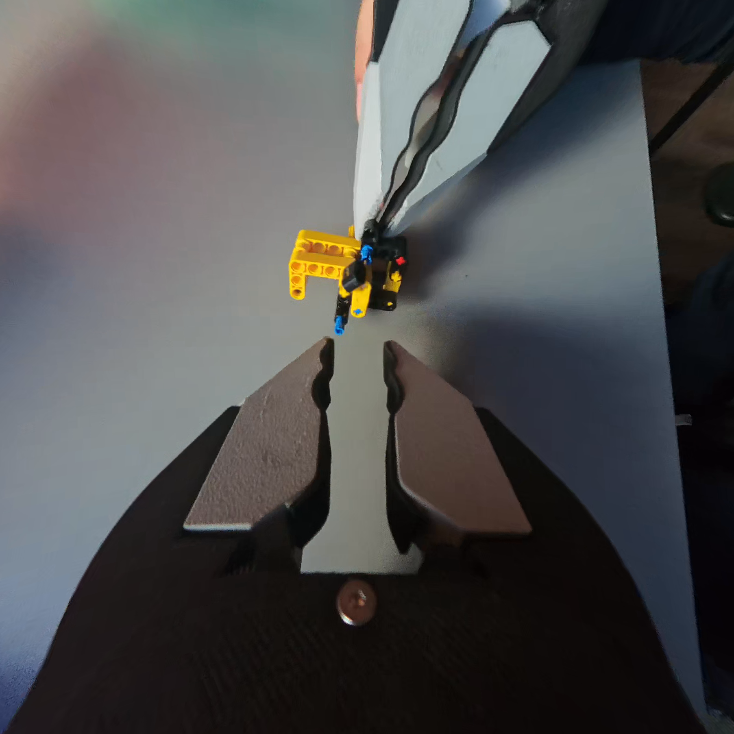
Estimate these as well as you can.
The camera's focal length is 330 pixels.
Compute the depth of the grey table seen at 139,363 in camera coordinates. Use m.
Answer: about 0.178 m
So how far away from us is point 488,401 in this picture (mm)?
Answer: about 177 mm
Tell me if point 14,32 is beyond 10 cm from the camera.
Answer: yes
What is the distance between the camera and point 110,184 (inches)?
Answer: about 8.4 in
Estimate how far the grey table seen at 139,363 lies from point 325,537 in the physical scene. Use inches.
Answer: about 5.4 in
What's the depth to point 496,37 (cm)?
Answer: about 13.1 cm
